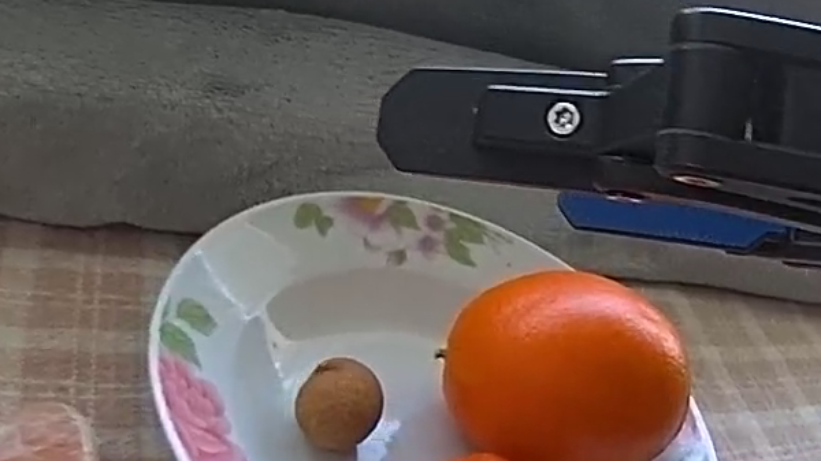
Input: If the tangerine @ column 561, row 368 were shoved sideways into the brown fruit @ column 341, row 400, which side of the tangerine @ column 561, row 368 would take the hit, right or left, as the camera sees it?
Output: left
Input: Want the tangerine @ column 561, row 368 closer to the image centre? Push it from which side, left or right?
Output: right
